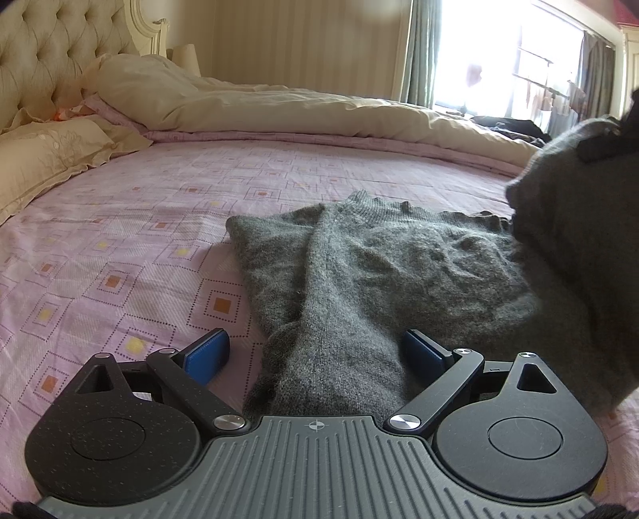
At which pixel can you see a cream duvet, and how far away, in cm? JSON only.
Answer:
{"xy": [280, 108], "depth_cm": 56.2}

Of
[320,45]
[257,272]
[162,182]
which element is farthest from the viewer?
[320,45]

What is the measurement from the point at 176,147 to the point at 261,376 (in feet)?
1.839

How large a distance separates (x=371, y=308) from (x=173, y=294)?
0.112 metres

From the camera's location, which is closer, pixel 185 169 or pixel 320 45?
pixel 185 169

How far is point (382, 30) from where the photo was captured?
1.498 meters

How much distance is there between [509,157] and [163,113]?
860 mm

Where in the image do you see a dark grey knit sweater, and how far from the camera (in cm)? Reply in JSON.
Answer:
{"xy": [383, 264], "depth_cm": 17.0}

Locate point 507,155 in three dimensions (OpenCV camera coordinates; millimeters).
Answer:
(501, -289, 623)

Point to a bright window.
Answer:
(499, 60)

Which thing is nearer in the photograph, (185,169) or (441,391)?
(441,391)

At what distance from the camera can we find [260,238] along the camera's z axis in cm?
18.7

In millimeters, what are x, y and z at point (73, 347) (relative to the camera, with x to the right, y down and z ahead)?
(-129, 43, 114)

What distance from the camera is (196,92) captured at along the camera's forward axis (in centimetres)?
67.1

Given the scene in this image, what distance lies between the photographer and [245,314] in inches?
6.09

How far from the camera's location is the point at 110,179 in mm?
343

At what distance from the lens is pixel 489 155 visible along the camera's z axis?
622 millimetres

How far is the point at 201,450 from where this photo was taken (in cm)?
5.0

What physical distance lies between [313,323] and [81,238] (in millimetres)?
229

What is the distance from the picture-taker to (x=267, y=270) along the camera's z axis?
0.534ft

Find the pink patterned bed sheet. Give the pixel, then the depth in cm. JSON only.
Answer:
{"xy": [120, 240], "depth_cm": 20.4}
